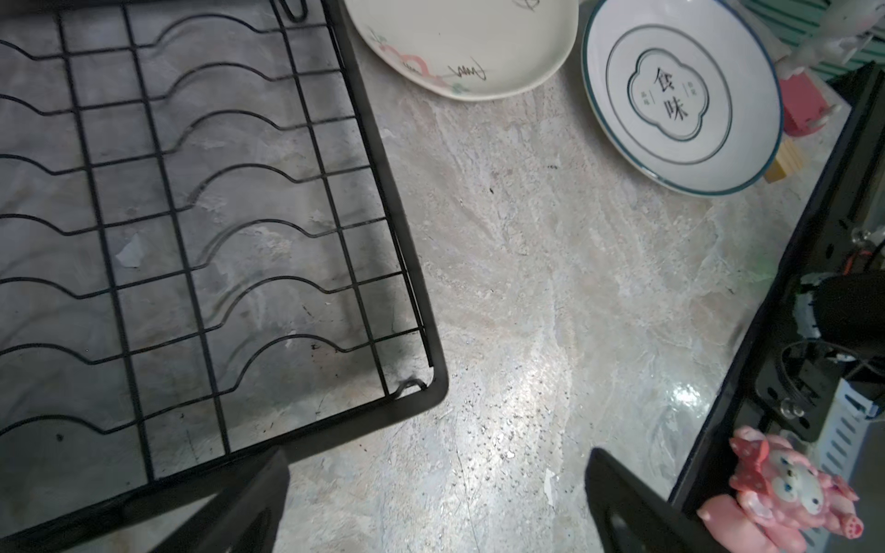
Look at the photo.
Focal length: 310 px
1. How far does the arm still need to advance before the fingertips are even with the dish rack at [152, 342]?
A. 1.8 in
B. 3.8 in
B
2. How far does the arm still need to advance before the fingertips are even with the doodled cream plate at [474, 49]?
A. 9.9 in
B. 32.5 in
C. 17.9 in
A
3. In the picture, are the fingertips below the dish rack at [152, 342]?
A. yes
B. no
A
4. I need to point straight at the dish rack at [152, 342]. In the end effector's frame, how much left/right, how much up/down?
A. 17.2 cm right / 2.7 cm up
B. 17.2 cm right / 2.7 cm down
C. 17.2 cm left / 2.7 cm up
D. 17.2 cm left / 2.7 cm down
D
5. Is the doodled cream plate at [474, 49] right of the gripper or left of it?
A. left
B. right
B
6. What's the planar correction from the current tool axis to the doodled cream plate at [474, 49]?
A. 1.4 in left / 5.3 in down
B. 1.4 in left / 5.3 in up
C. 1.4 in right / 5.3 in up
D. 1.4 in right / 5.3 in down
C
